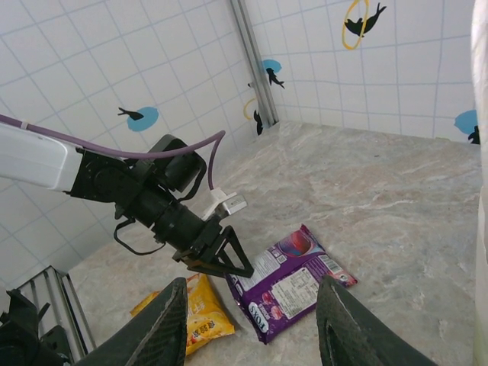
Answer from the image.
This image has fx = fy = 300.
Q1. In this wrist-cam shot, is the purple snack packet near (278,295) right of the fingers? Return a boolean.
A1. True

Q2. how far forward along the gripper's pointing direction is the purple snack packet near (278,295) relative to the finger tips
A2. About 228 millimeters

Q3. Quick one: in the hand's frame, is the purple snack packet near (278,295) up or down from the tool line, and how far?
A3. 242 millimeters down

